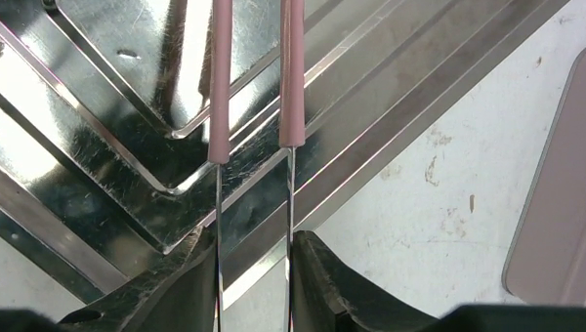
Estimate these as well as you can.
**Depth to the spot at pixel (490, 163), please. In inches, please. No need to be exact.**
Roughly 11 inches from the viewpoint.

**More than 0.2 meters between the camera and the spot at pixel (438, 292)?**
Yes

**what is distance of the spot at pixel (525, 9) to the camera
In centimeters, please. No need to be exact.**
26 centimeters, roughly.

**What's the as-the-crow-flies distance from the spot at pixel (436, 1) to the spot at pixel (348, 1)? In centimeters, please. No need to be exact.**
It's about 5 centimeters.

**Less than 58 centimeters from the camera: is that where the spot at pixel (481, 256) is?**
Yes

